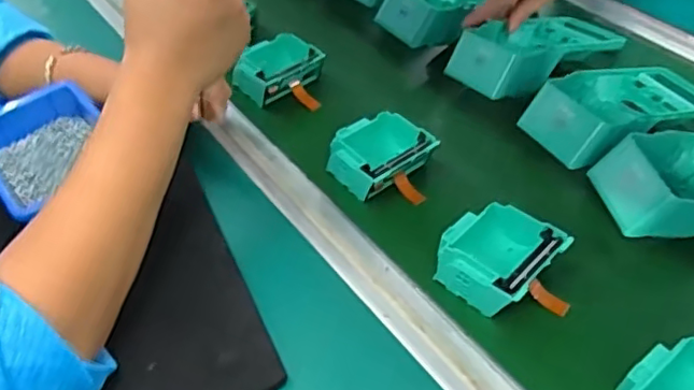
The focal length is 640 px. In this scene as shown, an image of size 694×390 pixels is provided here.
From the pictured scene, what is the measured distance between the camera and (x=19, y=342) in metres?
0.37

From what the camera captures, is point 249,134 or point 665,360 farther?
point 249,134

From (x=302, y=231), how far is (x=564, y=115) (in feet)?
0.79

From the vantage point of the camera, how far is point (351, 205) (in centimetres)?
54.9

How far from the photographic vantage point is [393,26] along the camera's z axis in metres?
0.69

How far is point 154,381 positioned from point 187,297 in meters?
0.07

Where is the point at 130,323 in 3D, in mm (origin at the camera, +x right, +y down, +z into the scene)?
(-151, 91, 458)

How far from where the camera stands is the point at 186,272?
0.49 meters

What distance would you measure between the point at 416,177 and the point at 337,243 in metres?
0.10

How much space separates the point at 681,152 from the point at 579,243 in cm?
12.2

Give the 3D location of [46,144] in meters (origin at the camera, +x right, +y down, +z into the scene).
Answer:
(-0.264, -0.044, 0.581)

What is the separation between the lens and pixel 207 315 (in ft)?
1.53

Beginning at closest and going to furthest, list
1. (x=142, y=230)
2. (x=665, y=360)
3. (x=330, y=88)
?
(x=665, y=360)
(x=142, y=230)
(x=330, y=88)

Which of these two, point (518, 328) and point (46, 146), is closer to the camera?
point (518, 328)

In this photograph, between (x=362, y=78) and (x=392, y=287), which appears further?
(x=362, y=78)

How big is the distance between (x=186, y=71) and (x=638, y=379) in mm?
360

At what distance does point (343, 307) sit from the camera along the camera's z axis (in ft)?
1.53

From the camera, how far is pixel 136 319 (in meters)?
0.46

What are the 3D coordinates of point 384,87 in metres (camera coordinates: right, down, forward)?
(0.041, -0.116, 0.693)

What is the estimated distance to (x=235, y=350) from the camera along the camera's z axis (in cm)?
44.7

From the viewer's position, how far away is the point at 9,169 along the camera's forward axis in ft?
1.87

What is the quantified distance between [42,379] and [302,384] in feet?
0.51

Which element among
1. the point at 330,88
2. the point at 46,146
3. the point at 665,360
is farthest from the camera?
the point at 330,88
